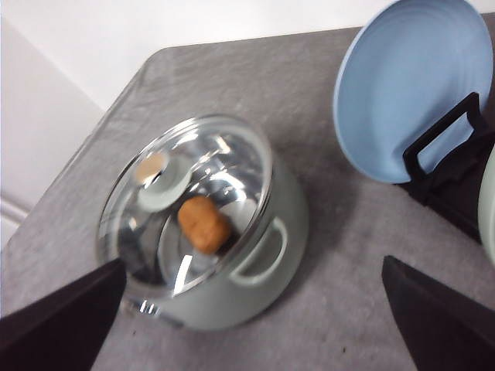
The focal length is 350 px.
Tell me if the orange-brown potato is wider than 6.5 centimetres. Answer in JSON.
Answer: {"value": false}
